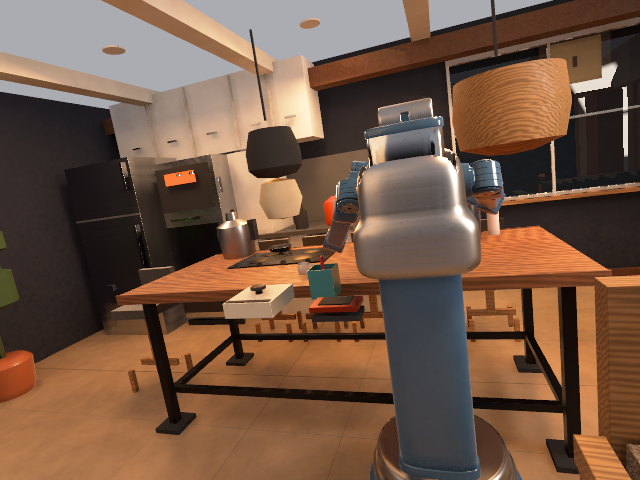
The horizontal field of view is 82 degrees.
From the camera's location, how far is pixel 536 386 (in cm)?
227.2

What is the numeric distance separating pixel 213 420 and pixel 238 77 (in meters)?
3.387

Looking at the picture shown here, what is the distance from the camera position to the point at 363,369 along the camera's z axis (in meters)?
2.766

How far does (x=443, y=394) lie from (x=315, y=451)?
104.1 cm

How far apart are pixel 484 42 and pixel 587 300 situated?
2.559 meters

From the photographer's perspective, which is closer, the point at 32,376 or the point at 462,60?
the point at 32,376

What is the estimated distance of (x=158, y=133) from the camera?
14.731 ft

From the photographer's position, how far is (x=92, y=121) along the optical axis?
15.526 ft

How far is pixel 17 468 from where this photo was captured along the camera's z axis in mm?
2227

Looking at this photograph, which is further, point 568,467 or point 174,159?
point 174,159

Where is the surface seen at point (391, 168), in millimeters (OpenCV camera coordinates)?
(225, -225, 1162)

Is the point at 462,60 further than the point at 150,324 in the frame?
Yes

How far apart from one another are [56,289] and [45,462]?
2.393 meters

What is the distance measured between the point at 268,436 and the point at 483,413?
1250 mm

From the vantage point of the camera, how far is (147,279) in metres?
3.056

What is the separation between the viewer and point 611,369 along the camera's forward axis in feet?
3.063

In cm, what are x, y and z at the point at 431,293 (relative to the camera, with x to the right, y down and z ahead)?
(37.3, 17.9, 123.6)

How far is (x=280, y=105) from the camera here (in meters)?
3.969

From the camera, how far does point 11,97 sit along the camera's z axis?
3.845m

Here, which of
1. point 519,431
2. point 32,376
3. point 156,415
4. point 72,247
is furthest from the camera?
point 72,247

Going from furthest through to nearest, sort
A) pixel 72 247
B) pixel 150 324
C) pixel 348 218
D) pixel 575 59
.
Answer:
1. pixel 72 247
2. pixel 575 59
3. pixel 150 324
4. pixel 348 218

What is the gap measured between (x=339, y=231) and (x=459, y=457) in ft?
3.277

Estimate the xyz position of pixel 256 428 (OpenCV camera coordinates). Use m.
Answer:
(-0.390, 1.158, 2.268)
